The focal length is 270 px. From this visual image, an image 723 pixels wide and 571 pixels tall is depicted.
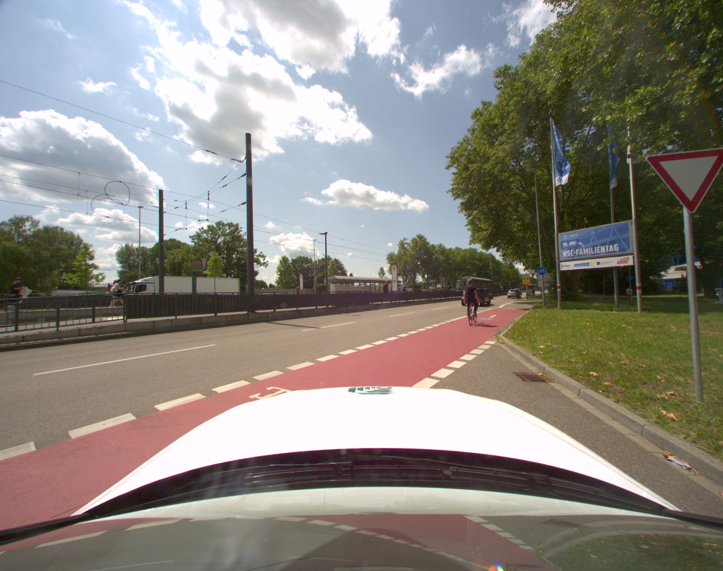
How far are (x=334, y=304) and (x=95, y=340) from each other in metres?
10.9

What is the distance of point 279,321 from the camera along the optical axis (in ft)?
40.4

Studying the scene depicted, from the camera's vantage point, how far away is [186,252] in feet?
176

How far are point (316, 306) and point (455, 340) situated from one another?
380 inches

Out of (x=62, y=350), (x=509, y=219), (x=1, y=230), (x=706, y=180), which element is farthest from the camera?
(x=1, y=230)

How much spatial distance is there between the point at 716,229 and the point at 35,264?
87757 millimetres

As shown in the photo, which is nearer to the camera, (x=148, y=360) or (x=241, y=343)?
(x=148, y=360)

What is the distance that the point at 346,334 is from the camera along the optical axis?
877cm

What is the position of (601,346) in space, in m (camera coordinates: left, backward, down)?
(-4.95, -5.71, 1.31)

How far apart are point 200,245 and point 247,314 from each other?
4869 centimetres

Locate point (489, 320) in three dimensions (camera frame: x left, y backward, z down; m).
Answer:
(-5.51, -12.10, 1.62)

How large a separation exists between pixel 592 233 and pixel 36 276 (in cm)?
7003

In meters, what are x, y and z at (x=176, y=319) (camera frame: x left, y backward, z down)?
(6.94, -9.88, 1.29)

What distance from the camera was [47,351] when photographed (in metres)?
6.65

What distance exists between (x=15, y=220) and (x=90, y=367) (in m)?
62.3

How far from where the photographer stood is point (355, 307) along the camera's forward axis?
1844cm

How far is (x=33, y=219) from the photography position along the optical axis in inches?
1724

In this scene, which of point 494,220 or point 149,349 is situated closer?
point 149,349

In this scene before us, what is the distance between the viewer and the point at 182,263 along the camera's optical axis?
55.8 meters

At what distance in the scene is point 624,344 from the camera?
18.8 feet

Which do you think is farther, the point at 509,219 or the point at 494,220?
the point at 509,219

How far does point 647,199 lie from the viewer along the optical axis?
17.3 m

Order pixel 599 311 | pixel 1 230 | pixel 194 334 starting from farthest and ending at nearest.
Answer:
pixel 1 230 → pixel 599 311 → pixel 194 334
